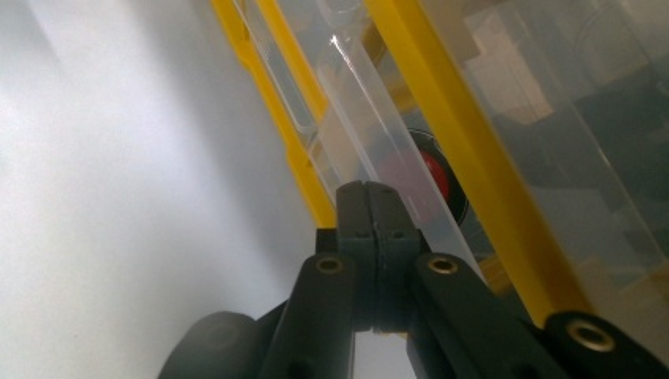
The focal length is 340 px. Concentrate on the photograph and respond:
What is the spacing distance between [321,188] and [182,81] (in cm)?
15.5

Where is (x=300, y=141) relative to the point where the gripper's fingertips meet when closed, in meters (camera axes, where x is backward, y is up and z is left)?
(-0.163, 0.047, 0.035)

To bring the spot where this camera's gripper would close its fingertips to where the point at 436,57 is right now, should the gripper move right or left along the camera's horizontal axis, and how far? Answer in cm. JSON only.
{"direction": "right", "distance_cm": 1.9}

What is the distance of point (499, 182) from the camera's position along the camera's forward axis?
0.289ft

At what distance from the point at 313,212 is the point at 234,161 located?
8.0cm

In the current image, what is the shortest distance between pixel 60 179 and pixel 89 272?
7.6 centimetres

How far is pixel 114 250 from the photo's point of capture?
26.0cm

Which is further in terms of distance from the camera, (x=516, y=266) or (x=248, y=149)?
(x=248, y=149)

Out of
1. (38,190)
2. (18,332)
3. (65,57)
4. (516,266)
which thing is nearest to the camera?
(516,266)

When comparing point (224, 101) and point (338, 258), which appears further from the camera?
point (224, 101)

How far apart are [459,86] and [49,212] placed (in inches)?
11.88

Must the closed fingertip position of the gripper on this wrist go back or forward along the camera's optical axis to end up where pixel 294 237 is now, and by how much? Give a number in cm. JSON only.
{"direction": "forward", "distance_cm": 17.4}

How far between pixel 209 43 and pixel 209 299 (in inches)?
8.72

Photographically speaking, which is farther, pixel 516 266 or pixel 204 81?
pixel 204 81

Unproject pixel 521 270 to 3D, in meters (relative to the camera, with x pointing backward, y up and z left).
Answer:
(-0.072, -0.017, -0.040)

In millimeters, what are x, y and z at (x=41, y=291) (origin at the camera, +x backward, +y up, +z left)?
(-246, -73, 211)

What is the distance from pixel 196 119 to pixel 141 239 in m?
0.107

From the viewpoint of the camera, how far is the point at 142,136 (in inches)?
11.04

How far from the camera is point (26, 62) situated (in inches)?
10.83

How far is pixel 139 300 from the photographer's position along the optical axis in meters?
0.256

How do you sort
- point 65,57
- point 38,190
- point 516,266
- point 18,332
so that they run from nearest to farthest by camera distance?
point 516,266 < point 18,332 < point 38,190 < point 65,57

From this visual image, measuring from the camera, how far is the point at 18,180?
0.257m

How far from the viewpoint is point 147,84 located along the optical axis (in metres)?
0.290

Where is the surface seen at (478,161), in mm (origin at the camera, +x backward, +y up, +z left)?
(-89, 7, -38)

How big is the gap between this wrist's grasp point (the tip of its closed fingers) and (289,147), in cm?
17.8

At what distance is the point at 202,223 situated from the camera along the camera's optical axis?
0.904 feet

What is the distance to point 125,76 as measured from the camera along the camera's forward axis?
0.288 meters
